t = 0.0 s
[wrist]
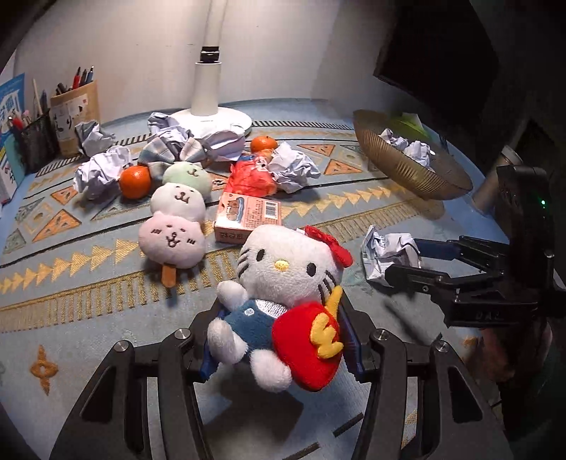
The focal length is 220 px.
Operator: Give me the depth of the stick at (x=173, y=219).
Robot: 0.150 m.
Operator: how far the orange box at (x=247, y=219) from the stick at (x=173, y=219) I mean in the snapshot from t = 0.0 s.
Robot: 0.061 m.
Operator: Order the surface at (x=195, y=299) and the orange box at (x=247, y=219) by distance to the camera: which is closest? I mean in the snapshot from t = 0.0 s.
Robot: The surface at (x=195, y=299).
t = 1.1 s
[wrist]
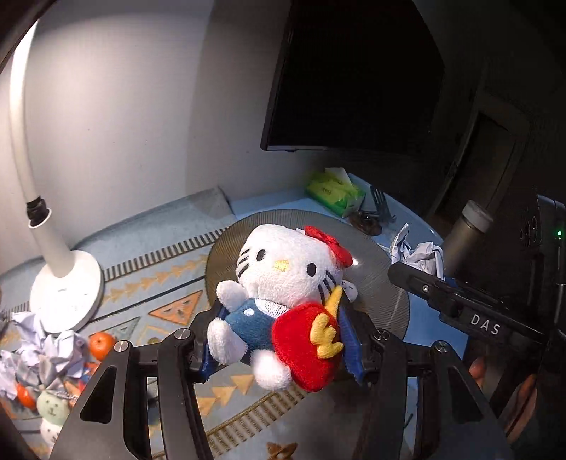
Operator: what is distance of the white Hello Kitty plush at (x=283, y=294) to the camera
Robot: 0.090 m.
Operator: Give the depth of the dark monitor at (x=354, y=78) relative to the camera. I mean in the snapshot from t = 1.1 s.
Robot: 0.322 m.
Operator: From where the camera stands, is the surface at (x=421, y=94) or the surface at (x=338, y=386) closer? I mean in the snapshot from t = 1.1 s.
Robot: The surface at (x=338, y=386).
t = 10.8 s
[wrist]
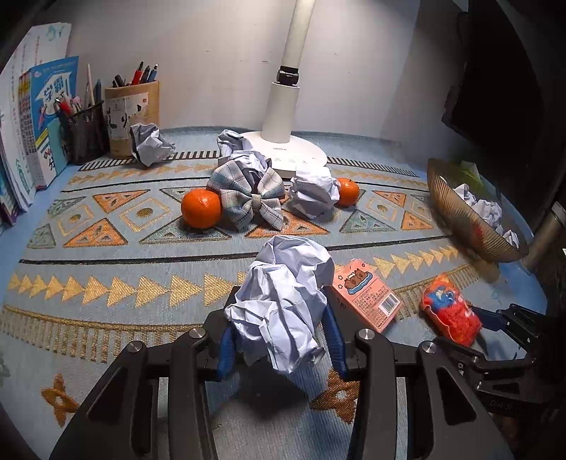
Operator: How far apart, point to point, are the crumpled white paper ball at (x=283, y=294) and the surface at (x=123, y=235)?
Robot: 0.172 m.
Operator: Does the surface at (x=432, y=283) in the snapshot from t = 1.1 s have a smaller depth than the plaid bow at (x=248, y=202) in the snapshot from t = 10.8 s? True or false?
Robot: True.
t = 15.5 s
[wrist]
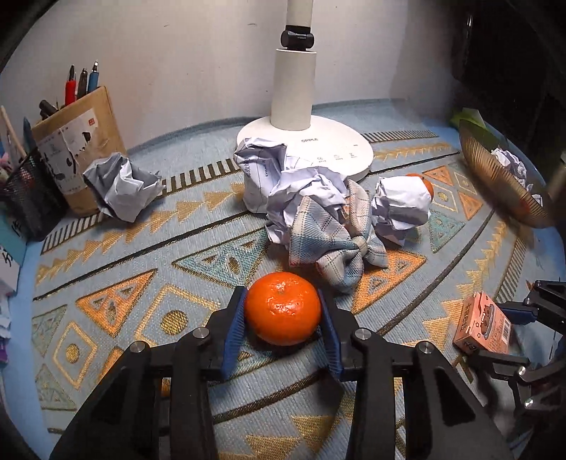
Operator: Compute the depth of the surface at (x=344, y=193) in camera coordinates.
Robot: 0.138 m.
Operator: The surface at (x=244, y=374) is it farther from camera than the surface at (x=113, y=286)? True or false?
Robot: False.
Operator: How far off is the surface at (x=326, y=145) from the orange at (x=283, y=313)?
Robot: 0.191 m.
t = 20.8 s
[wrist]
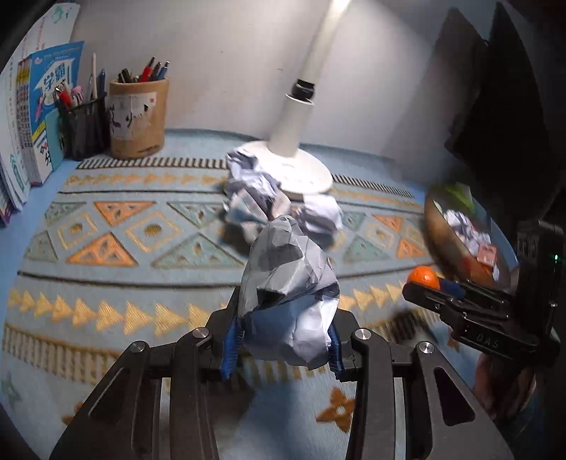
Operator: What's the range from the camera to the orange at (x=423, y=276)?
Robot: 0.168 m.
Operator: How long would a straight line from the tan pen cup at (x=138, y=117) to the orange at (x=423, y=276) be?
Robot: 0.389 m.
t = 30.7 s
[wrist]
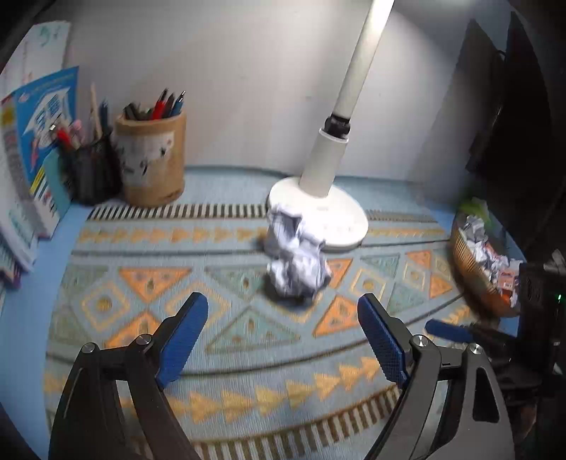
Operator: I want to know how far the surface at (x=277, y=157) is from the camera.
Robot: 0.358 m.
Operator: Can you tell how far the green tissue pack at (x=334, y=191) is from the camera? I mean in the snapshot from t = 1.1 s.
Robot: 0.529 m.
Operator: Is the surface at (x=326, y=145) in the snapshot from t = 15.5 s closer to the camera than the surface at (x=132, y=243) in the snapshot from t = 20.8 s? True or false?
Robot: False.
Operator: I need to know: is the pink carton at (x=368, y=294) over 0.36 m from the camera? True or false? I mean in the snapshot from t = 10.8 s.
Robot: False.
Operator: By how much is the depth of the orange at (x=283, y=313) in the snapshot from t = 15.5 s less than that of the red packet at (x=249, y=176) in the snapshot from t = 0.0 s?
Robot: 0.125 m.
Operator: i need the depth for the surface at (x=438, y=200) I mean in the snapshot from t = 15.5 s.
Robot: 0.206 m.
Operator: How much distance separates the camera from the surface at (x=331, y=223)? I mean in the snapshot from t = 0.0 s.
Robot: 0.231 m.
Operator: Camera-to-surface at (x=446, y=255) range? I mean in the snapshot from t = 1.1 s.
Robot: 0.336 m.
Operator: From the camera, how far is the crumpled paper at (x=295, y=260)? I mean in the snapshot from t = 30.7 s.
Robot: 0.196 m.
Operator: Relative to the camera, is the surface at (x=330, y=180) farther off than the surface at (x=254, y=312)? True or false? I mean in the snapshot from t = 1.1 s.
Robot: True.
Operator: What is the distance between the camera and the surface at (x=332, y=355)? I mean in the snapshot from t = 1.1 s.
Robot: 0.080 m.
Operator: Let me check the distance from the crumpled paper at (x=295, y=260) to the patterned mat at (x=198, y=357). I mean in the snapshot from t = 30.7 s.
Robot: 0.123 m.
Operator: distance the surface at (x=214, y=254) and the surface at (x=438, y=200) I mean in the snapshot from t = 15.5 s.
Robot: 0.246 m.
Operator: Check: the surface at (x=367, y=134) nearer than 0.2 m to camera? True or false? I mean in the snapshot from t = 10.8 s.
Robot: False.
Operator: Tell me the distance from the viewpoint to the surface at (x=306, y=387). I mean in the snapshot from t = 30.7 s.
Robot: 0.155 m.
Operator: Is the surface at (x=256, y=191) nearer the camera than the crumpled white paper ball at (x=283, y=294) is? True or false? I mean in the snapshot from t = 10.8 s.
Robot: False.
